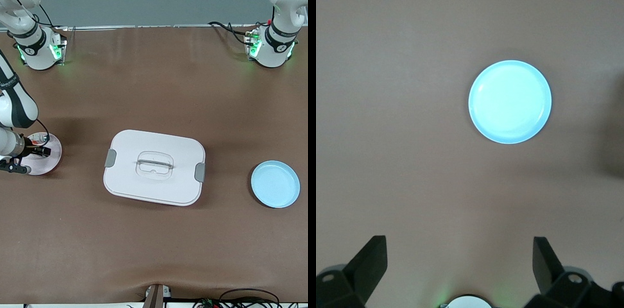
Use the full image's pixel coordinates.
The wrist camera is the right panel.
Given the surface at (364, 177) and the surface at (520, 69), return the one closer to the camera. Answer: The surface at (520, 69).
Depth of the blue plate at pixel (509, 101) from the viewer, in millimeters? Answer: 571 mm.
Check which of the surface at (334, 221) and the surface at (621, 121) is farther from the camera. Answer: The surface at (334, 221).
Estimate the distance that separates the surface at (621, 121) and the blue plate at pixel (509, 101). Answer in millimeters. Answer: 263 mm.
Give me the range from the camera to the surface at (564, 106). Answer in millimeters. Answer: 570 mm.
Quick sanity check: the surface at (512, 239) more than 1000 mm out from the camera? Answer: No.
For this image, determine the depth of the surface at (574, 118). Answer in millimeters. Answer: 575 mm.
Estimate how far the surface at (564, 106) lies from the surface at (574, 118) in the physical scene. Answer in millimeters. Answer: 36 mm.
